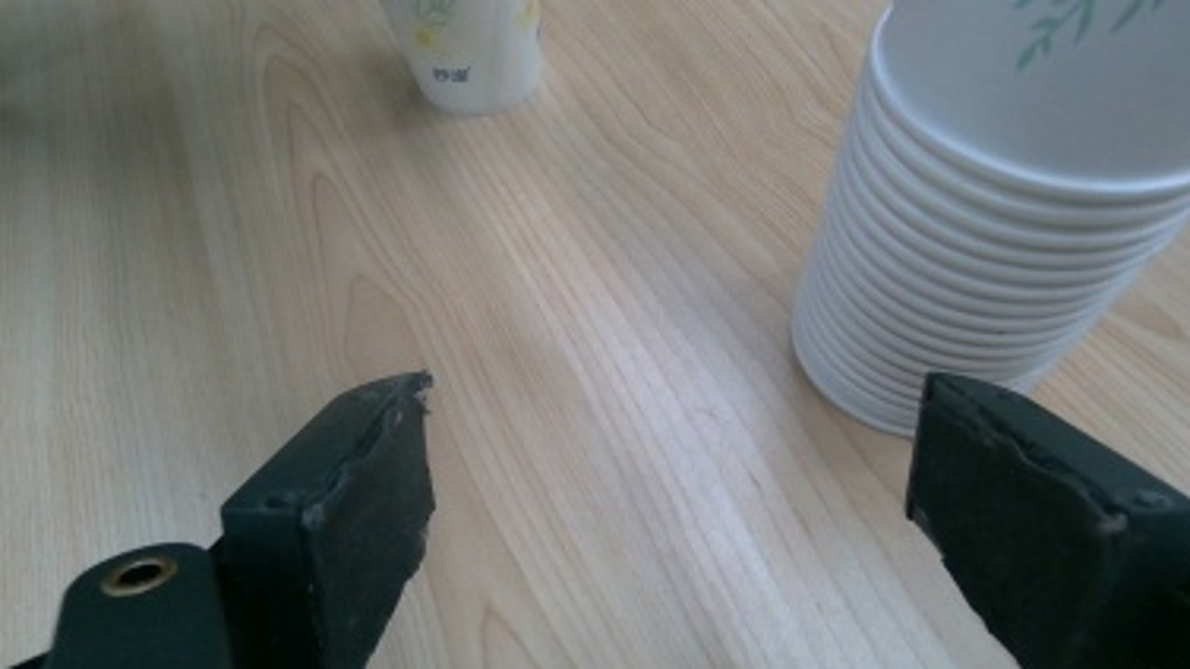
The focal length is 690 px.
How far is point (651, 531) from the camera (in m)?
0.19
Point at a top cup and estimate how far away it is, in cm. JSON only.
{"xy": [1096, 89], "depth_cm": 10.5}
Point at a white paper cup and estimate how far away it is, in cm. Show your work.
Pixel: (468, 39)
Edge pixels: (408, 56), (541, 56)
Apparent span = 541 - 408 = 133 px
Actual span ≈ 5.2 cm
Depth = focal length · actual span / apparent span = 690 · 5.2 / 133 = 27.0 cm
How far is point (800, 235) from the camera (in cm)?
23.9
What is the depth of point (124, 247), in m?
0.25
